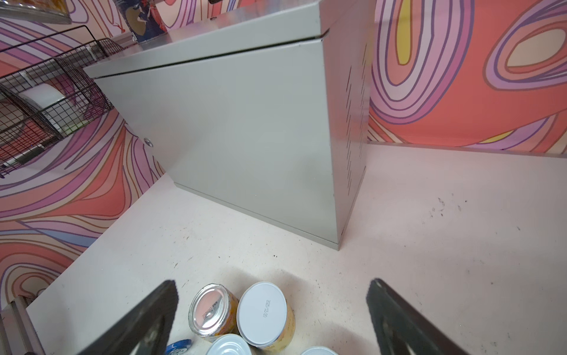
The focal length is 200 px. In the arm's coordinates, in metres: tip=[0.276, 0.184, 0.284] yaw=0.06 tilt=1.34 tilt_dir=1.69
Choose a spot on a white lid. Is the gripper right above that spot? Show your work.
White lid: at (262, 306)
Spot straight below the gripper: below the picture
Error right in the picture ≈ -0.066 m
Error up in the picture ≈ 0.066 m
Picture right, in the arm's axes = (cos(yaw), sin(yaw)) = (cos(0.06), sin(0.06)) = (0.998, 0.060)
Picture up, in the arm's axes = (-sin(yaw), cos(yaw)) = (-0.060, 0.998)
Move = error right × picture right + error up × picture up = -0.066 × (0.998, 0.060) + 0.066 × (-0.060, 0.998) = (-0.070, 0.062) m
Goal = tip + move = (0.276, 0.184) + (-0.070, 0.062) = (0.206, 0.246) m
Distance to move = √((-0.070)² + 0.062²) = 0.094 m
Lined up (within 0.02 m)? 0.094 ≥ 0.02, so no
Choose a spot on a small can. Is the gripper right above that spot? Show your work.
Small can: at (213, 308)
Spot straight below the gripper: below the picture
Error right in the picture ≈ -0.137 m
Error up in the picture ≈ 0.065 m
Picture right, in the arm's axes = (cos(yaw), sin(yaw)) = (cos(0.06), sin(0.06)) = (0.998, 0.060)
Picture up, in the arm's axes = (-sin(yaw), cos(yaw)) = (-0.060, 0.998)
Move = error right × picture right + error up × picture up = -0.137 × (0.998, 0.060) + 0.065 × (-0.060, 0.998) = (-0.141, 0.057) m
Goal = tip + move = (0.276, 0.184) + (-0.141, 0.057) = (0.135, 0.241) m
Distance to move = √((-0.141)² + 0.057²) = 0.152 m
Lined up (within 0.02 m)? 0.152 ≥ 0.02, so no
